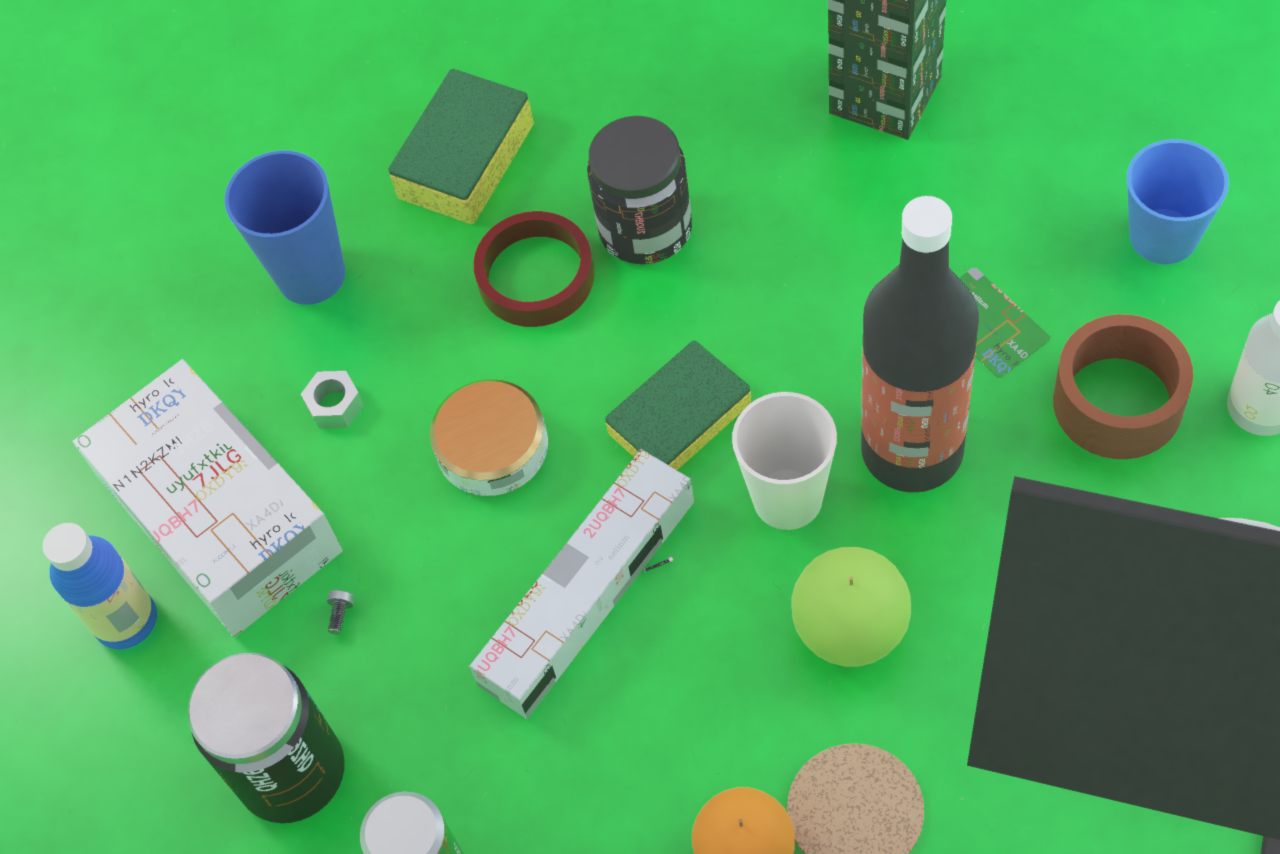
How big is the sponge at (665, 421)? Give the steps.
True span ~ 9.9 cm
Endpoints: (630, 453), (726, 367)
Apparent span = sqrt((726 - 630)**2 + (453 - 367)**2) = 129 px
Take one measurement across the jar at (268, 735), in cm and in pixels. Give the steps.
True span ~ 7.6 cm
Endpoints: (220, 776), (312, 699)
Apparent span = sqrt((312 - 220)**2 + (776 - 699)**2) = 120 px
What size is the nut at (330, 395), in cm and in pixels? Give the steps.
True span ~ 4.9 cm
Endpoints: (317, 372), (347, 426)
Apparent span = sqrt((347 - 317)**2 + (426 - 372)**2) = 62 px
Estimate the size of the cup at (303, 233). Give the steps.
True span ~ 12.3 cm
Endpoints: (252, 159), (340, 286)
Apparent span = sqrt((340 - 252)**2 + (286 - 159)**2) = 155 px
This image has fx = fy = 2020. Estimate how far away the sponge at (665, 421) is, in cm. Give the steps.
Distance = focal length * true span / apparent span = 2020 * 9.9 / 129 = 155.0 cm
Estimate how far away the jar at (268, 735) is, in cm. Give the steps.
Distance = focal length * true span / apparent span = 2020 * 7.6 / 120 = 127.9 cm
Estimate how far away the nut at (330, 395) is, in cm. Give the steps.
Distance = focal length * true span / apparent span = 2020 * 4.9 / 62 = 159.6 cm
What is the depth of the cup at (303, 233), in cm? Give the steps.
Distance = focal length * true span / apparent span = 2020 * 12.3 / 155 = 160.3 cm
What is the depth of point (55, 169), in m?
1.692
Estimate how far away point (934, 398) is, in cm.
135.7
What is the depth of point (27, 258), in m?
1.651
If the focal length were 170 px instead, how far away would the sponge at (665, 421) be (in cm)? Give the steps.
Distance = focal length * true span / apparent span = 170 * 9.9 / 129 = 13.0 cm
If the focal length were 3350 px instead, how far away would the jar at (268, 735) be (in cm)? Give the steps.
Distance = focal length * true span / apparent span = 3350 * 7.6 / 120 = 212.2 cm
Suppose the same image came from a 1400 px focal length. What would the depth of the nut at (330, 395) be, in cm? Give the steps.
Distance = focal length * true span / apparent span = 1400 * 4.9 / 62 = 110.6 cm
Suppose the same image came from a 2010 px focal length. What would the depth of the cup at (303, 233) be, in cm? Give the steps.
Distance = focal length * true span / apparent span = 2010 * 12.3 / 155 = 159.5 cm
